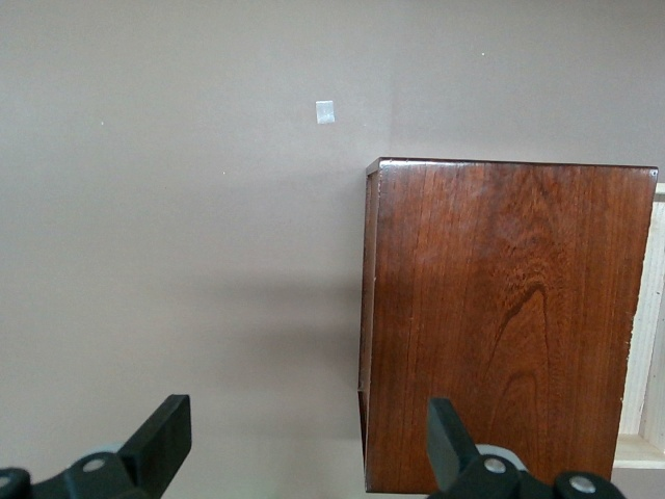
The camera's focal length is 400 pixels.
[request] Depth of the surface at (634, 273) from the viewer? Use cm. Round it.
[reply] 38 cm
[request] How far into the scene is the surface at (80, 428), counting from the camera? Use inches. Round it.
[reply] 25 in
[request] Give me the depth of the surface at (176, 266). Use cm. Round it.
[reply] 60 cm
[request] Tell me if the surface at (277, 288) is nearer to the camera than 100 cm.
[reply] yes
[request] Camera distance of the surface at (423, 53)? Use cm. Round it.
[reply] 55 cm
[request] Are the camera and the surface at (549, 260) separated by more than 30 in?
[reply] no
